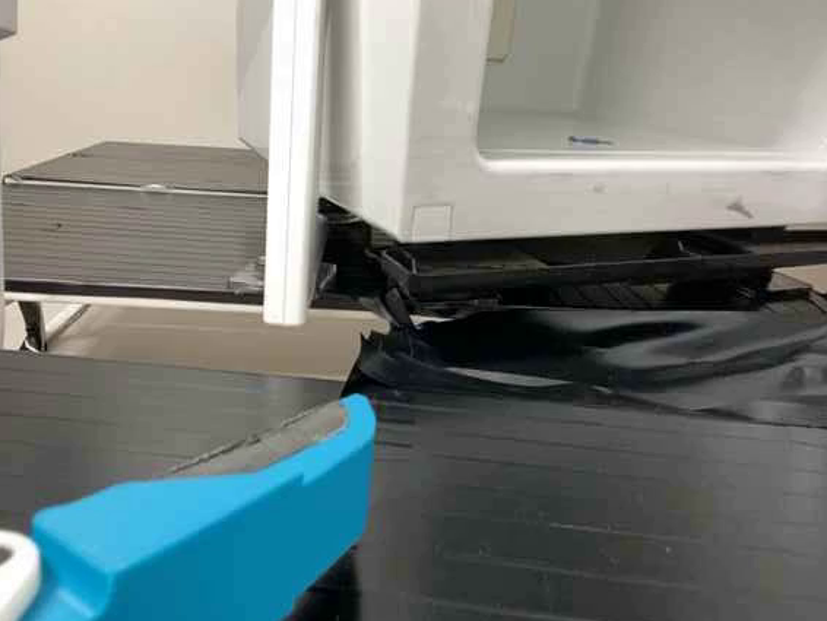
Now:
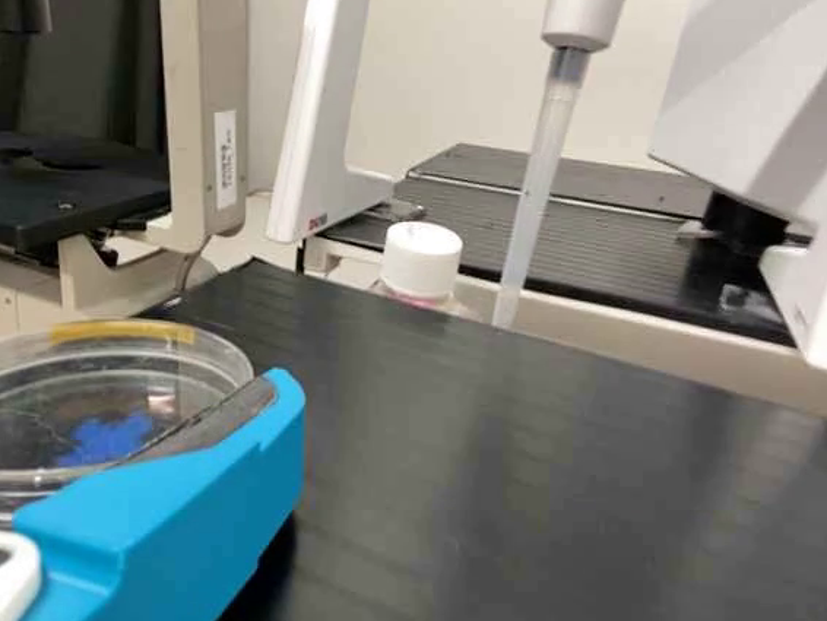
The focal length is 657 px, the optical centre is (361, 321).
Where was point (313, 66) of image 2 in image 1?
out of view
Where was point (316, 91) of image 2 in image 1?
out of view
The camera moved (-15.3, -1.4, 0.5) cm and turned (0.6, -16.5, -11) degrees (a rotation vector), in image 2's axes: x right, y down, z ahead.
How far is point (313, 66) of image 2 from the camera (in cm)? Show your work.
Same point in image 1: out of view, so can't triangulate
Estimated depth ≈ 35.4 cm
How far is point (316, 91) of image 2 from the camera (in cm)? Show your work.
Same point in image 1: out of view, so can't triangulate
Estimated depth ≈ 35.7 cm
